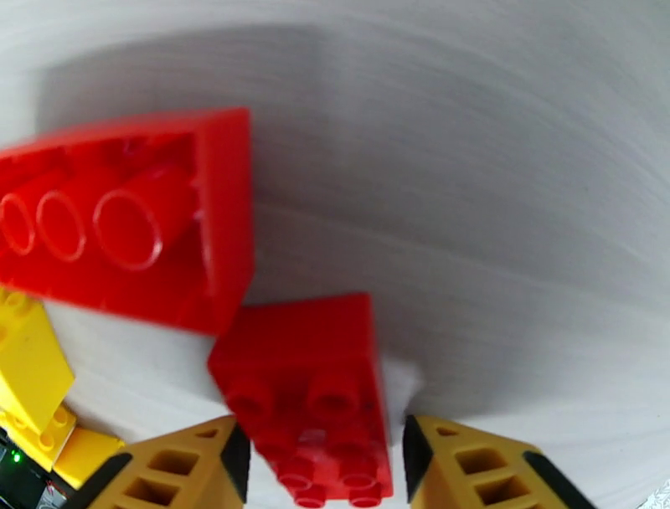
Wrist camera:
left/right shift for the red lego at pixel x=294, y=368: Left: 0.01 m.
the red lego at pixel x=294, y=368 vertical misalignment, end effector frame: Up: 0.04 m.
